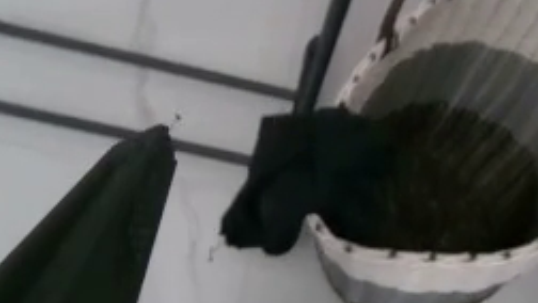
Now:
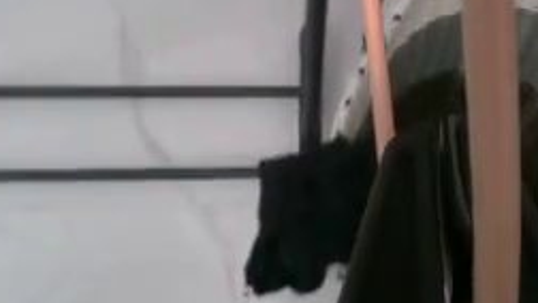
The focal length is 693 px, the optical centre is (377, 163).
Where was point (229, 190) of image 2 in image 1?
[207, 170]
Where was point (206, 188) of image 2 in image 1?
[186, 163]
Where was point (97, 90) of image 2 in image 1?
[106, 51]
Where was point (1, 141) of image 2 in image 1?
[2, 76]
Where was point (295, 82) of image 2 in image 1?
[293, 85]
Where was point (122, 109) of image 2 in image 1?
[126, 74]
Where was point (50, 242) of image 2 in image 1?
[26, 178]
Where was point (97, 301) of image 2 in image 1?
hidden
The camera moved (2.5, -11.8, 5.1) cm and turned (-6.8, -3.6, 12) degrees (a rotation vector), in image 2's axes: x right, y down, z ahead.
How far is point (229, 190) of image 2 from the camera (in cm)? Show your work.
Same point in image 1: (207, 170)
Lens distortion: small
Without the rotation = (207, 170) rotated by (6.8, 3.6, -12) degrees = (248, 119)
Parallax in y = 119 - 190 = -71 px
Pixels from centre = 119 - 163 = -44 px
Depth = (focal length × move down - pixels from centre × move ahead) / parallax = (693 × (-11.8) - (-44) × 5.1) / (-71) = (-8177.4 - (-224.4)) / (-71) = -7953 / (-71) = 112.0 cm
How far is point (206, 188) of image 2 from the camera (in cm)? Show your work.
Same point in image 1: (186, 163)
Lens distortion: small
Without the rotation = (186, 163) rotated by (6.8, 3.6, -12) degrees = (227, 116)
Parallax in y = 116 - 188 = -72 px
Pixels from centre = 116 - 163 = -47 px
Depth = (focal length × move down - pixels from centre × move ahead) / parallax = (693 × (-11.8) - (-47) × 5.1) / (-72) = (-8177.4 - (-239.7)) / (-72) = -7937.7 / (-72) = 110.2 cm
